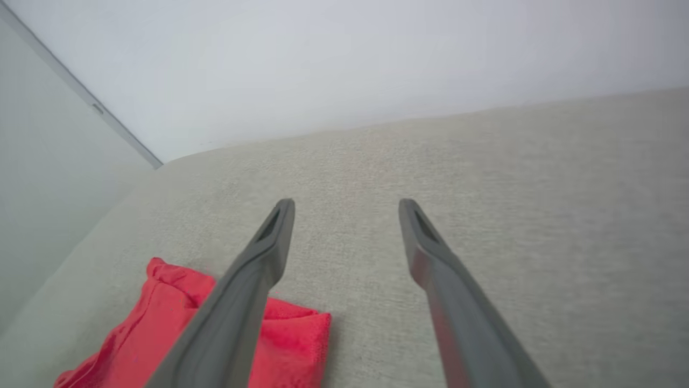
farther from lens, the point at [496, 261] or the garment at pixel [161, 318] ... the garment at pixel [161, 318]
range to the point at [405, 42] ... 45 cm
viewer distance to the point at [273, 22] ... 49 cm
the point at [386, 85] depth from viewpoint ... 52 cm
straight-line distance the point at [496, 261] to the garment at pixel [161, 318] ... 28 cm
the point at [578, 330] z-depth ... 15 cm
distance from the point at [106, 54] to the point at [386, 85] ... 77 cm
